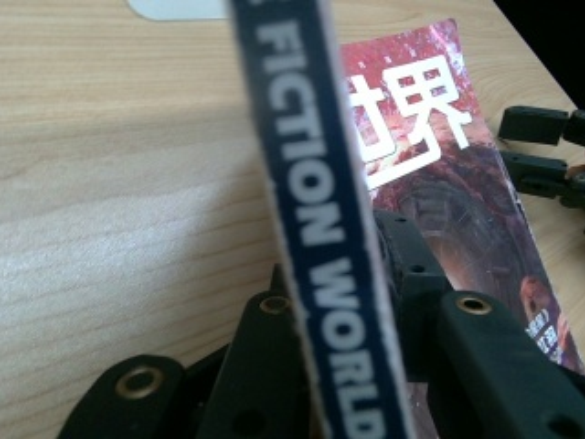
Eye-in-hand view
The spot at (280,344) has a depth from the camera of 6.4 centimetres.
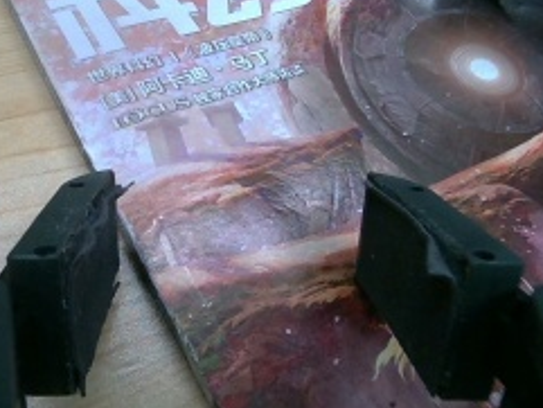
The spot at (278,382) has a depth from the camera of 9.7 centimetres.
